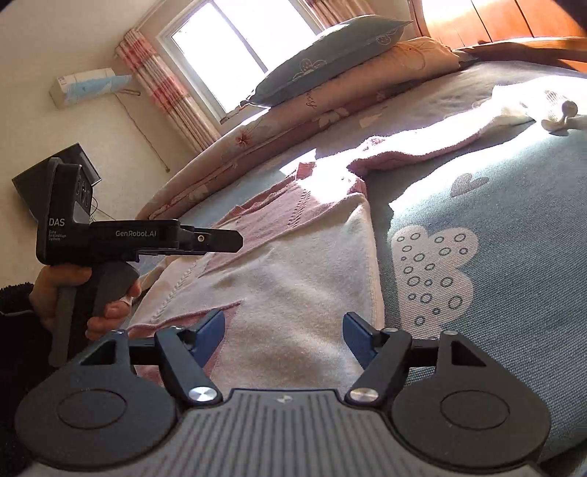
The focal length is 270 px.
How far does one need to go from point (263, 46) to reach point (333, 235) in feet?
9.175

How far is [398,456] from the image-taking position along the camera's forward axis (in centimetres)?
3.6

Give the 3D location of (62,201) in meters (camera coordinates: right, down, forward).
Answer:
(-0.178, -0.041, 0.163)

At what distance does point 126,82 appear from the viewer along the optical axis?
87.02 inches

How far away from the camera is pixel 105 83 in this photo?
1929mm

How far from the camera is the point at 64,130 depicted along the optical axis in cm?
165.6

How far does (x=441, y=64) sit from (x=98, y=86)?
9.314 ft

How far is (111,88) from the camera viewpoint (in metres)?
2.083

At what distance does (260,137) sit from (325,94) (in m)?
0.323

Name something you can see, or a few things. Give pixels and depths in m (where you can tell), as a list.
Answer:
- sweater (293, 271): 0.273 m
- dark screen (33, 182)
- window (234, 47)

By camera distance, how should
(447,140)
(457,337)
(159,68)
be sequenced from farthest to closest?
(159,68), (447,140), (457,337)

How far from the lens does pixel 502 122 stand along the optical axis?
0.224 metres

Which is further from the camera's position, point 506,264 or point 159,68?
point 159,68

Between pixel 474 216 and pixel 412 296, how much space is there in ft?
0.289

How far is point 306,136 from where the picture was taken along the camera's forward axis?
101.5 centimetres

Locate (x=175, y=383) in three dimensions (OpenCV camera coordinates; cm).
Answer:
(-2.8, 3.4, 6.1)

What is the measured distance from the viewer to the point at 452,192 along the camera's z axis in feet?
0.714

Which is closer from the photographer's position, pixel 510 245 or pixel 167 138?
pixel 510 245
